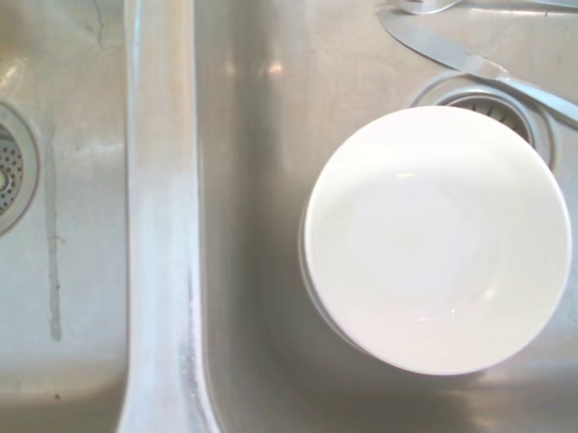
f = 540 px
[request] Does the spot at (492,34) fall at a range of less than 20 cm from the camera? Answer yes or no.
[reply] no
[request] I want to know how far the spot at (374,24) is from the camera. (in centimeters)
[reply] 41.2 cm
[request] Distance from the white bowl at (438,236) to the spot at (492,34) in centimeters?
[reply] 18.5 cm
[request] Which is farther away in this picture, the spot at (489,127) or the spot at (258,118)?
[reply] the spot at (258,118)
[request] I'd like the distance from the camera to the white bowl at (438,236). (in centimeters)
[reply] 32.6 cm
